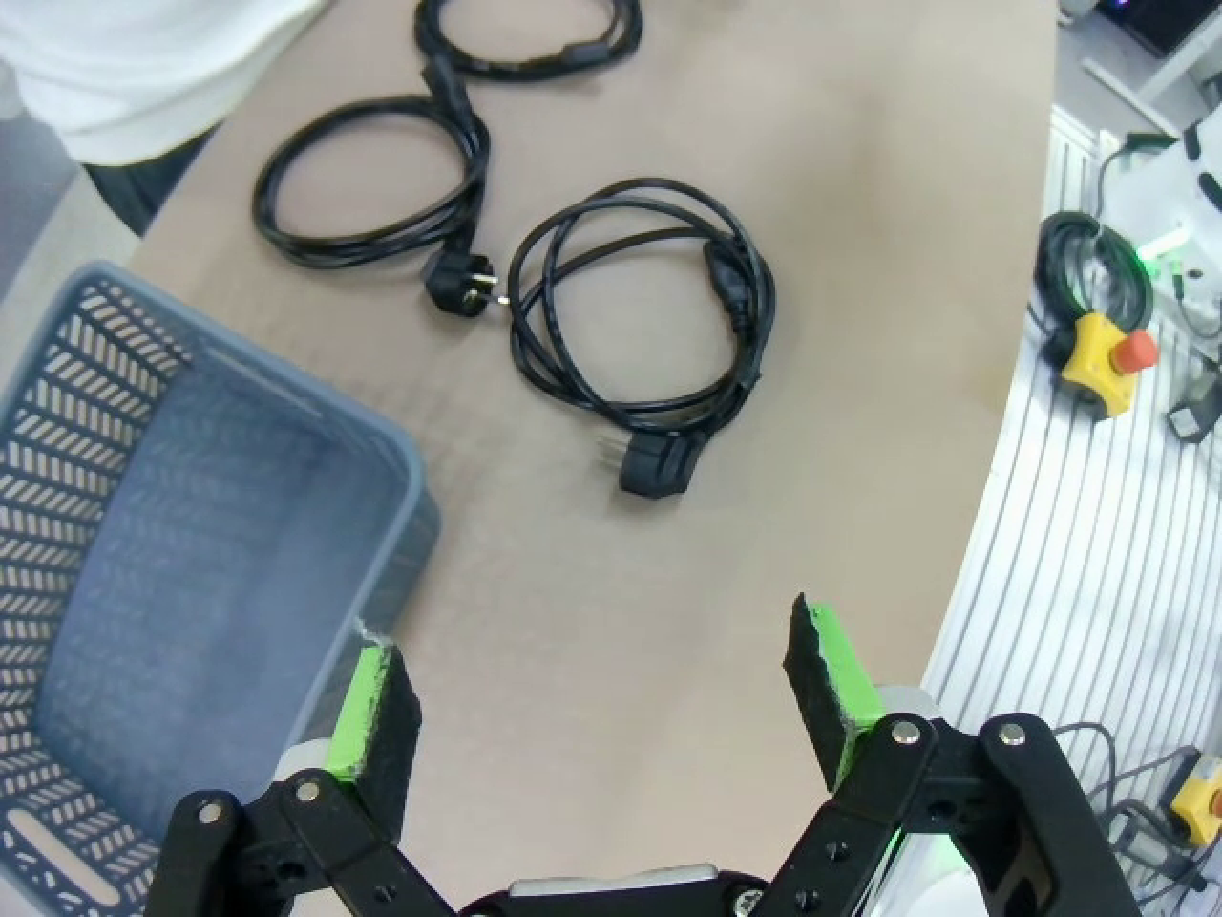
1. If the plug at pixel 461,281 tows the red emergency button at pixel 1135,354 behind it, which way is the pair heading in the image, left or right?
A: right B: left
B: left
2. Where should a robot be, left or right of the basket at pixel 218,524, to push it away from the side edge of the picture it's nearest?
A: right B: left
B: left
3. A person stands across from the camera looking straight at it. To that person, is the red emergency button at pixel 1135,354 on the left or right side of the plug?
A: left B: right
A: left
